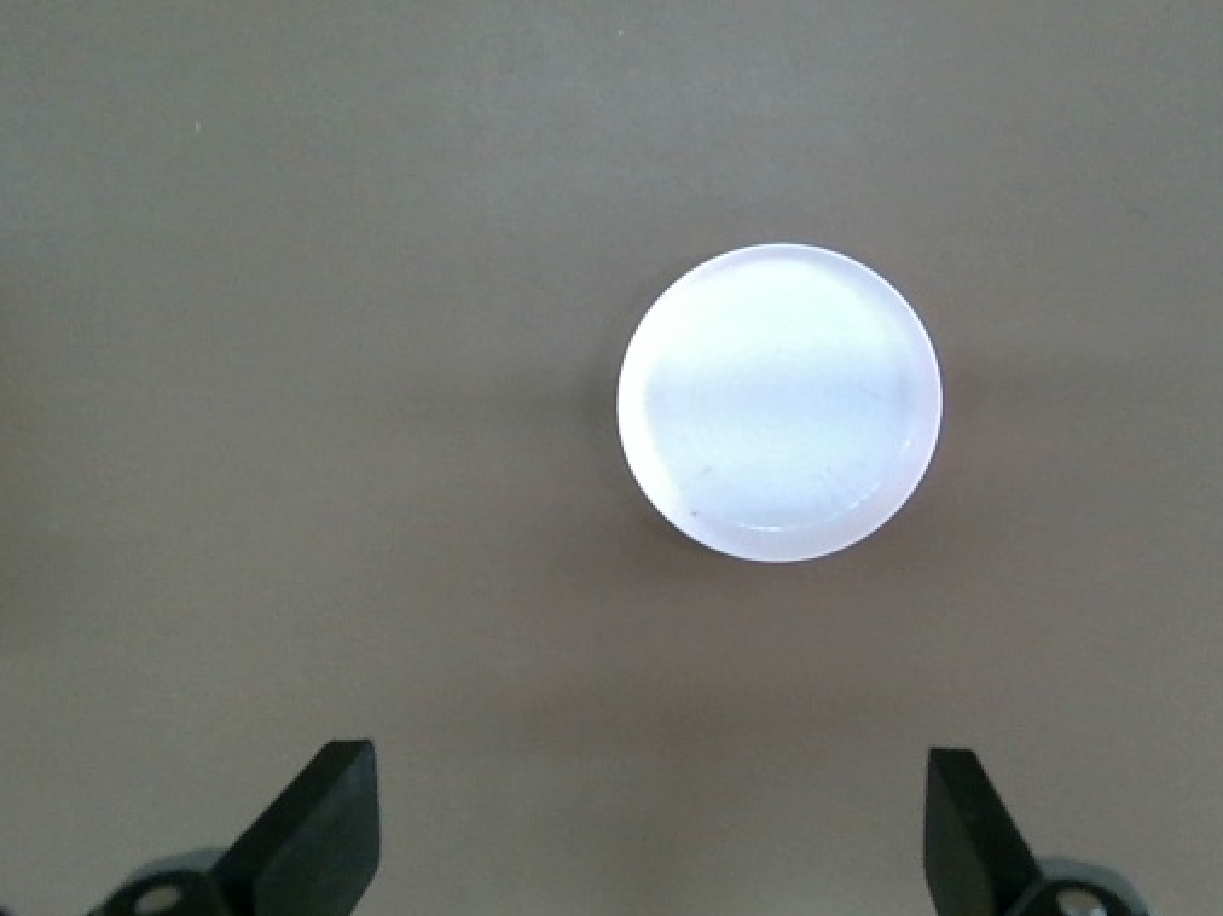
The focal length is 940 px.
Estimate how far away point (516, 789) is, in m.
0.602
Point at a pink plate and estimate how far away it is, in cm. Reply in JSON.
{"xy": [779, 402], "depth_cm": 54.5}
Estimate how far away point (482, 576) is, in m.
0.572
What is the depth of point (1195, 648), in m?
0.585
